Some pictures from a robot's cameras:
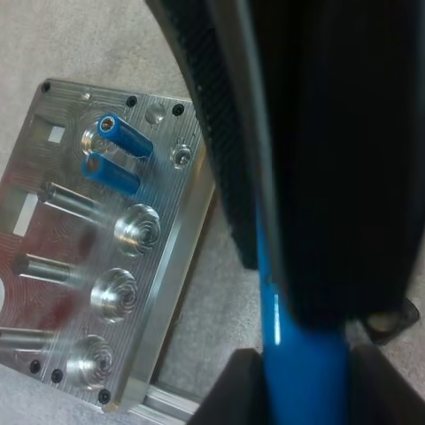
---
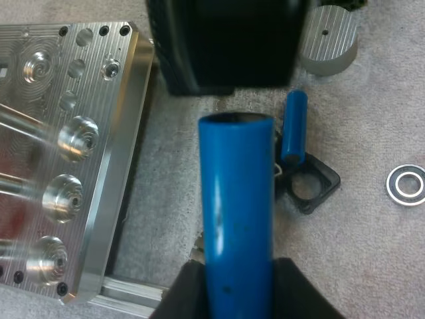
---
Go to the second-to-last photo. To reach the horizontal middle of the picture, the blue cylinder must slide right.
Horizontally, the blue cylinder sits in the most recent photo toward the right.
